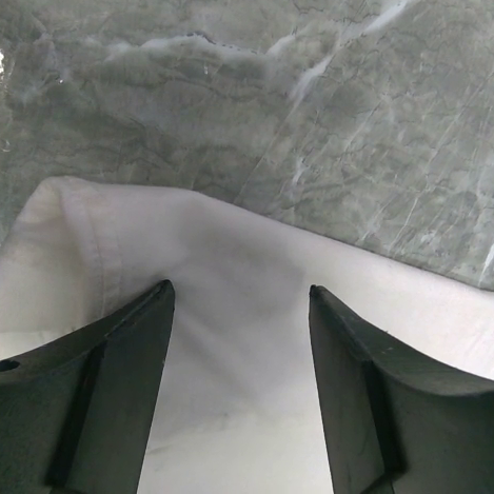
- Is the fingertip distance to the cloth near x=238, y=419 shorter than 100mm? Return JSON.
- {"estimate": true}
